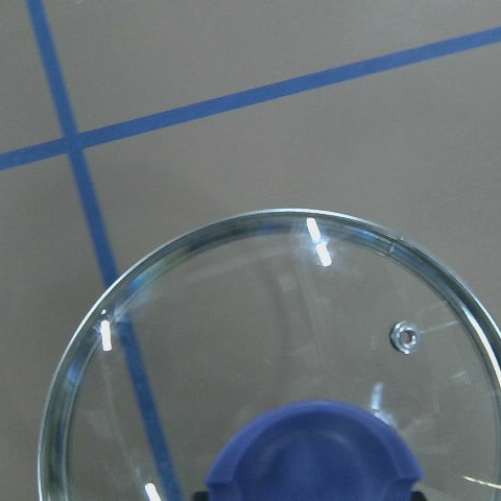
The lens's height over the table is 11.8 in.
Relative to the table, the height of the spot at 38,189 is 0.0 in.
